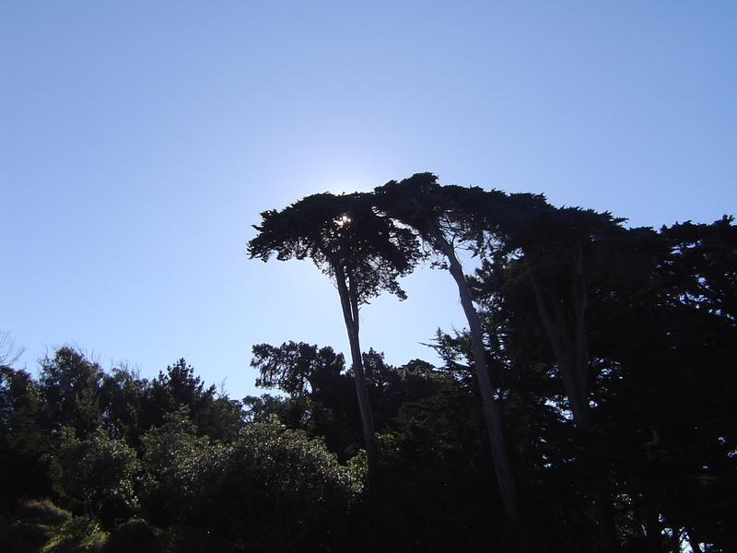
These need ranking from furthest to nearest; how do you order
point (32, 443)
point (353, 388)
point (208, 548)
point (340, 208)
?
1. point (353, 388)
2. point (32, 443)
3. point (340, 208)
4. point (208, 548)

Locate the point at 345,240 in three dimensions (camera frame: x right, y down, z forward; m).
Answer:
(-1.01, -1.57, 23.30)

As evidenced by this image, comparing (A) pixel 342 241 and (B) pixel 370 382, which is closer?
(A) pixel 342 241

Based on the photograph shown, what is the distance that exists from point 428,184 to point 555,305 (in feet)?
22.1

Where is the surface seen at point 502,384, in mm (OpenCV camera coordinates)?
(5214, 4210, 21062)

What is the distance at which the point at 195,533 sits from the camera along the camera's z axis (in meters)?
16.2

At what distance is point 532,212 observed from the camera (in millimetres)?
19500

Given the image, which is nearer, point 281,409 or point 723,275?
point 723,275

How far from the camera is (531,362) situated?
23.0 m

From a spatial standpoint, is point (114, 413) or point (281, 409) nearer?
point (281, 409)

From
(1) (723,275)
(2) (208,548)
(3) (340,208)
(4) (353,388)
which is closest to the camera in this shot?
(2) (208,548)

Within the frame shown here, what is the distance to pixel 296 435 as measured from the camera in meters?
17.1

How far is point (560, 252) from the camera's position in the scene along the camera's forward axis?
1870 cm

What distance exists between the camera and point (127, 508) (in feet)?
89.4

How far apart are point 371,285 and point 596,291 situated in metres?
9.43

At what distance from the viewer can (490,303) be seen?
2319 centimetres

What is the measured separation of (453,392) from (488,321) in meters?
5.45

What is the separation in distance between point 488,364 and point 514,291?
3140mm

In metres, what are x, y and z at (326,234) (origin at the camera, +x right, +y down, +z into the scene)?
(-1.80, -1.80, 23.25)

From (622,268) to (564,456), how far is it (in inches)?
269

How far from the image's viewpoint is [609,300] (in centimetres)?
2202

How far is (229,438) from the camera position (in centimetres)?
3003

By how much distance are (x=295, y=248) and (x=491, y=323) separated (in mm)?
9382
